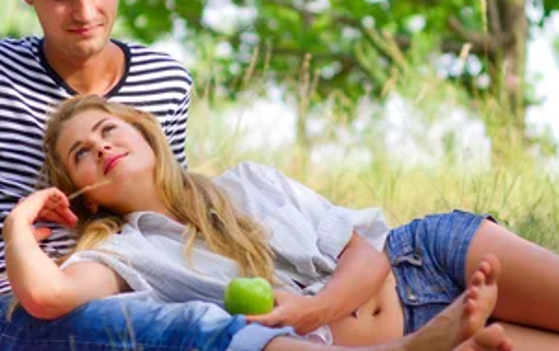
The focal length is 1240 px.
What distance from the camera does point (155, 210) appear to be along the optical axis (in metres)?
3.05

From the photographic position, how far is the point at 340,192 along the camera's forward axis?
19.3ft

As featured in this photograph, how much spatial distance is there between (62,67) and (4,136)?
0.26m

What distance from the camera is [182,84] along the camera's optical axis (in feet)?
11.6

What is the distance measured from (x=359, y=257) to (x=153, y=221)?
0.50m

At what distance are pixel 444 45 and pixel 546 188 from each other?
18.8 feet

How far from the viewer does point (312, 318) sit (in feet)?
9.16

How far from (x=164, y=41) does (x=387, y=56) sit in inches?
86.4

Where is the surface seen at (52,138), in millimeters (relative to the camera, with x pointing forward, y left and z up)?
(3059, 562, 92)

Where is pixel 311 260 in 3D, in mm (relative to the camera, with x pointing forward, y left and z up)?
(2986, -76, -205)

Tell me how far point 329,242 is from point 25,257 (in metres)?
0.77

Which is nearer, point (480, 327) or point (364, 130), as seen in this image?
point (480, 327)

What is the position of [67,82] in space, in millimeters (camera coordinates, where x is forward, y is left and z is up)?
(3360, 578, 253)

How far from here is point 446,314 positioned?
2335 mm

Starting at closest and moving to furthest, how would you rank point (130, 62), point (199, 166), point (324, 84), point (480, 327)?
point (480, 327), point (130, 62), point (199, 166), point (324, 84)

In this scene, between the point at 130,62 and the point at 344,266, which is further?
the point at 130,62

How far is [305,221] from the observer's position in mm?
3078

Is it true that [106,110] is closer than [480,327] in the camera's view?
No

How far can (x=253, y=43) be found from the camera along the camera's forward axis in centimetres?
1191

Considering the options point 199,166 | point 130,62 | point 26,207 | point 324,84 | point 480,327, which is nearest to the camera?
point 480,327

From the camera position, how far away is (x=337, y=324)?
2906 mm

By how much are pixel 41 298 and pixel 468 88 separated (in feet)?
31.2

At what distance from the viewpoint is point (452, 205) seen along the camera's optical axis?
538 cm
